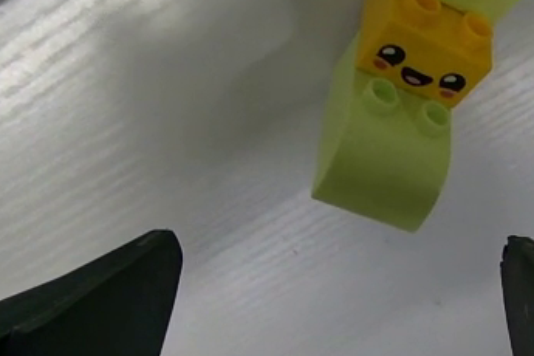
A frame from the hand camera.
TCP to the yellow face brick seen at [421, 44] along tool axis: 4.4cm
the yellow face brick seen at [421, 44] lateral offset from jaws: right: 2.2cm
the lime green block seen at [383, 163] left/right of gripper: right
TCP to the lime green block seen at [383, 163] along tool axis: 2.1cm
